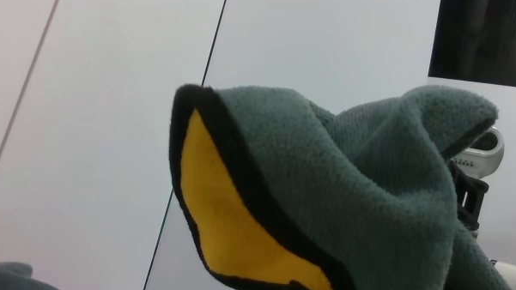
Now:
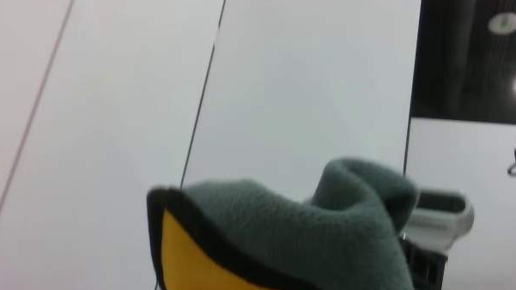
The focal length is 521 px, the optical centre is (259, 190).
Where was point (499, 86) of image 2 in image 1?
[515, 51]
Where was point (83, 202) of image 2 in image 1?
[90, 139]
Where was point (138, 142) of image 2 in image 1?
[148, 81]
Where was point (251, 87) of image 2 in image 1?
[266, 31]
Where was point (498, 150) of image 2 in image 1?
[513, 113]
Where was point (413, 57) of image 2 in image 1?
[437, 7]
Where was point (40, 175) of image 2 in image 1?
[47, 106]
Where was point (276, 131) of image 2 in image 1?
[290, 79]
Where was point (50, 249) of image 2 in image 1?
[56, 184]
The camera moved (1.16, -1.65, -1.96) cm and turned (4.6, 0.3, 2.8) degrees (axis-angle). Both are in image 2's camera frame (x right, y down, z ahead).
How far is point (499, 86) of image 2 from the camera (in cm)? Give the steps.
In image 1: (515, 51)
Lens distortion: small
With the camera's turn undone = (515, 51) rotated by (-4.6, -0.3, -2.8) degrees = (501, 83)
Disparity in y = 83 - 86 = -3 px, too small to triangulate
Depth ≈ 524.5 cm
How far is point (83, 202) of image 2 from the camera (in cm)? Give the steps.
In image 1: (90, 139)
Lens distortion: small
With the camera's turn undone = (90, 139) rotated by (-4.6, -0.3, -2.8) degrees = (86, 189)
Disparity in y = 189 - 202 = -13 px
Pixels from centre = 189 - 190 = -1 px
Depth = (focal length * move down - pixels from centre * move ahead) / disparity = (521 * (-1.65) - (-1) * (-1.96)) / (-13) = (-859.65 - 1.96) / (-13) = -861.61 / (-13) = 66.3 cm
